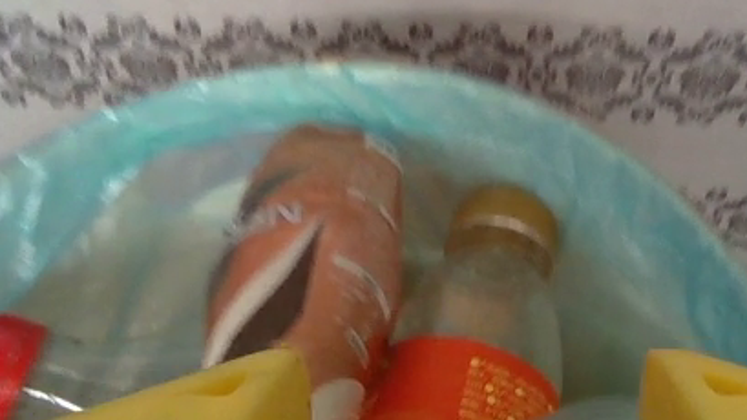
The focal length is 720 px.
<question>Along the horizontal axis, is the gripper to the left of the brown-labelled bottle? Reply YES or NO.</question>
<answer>NO.</answer>
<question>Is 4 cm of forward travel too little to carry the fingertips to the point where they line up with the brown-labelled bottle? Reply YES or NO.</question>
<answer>YES.</answer>
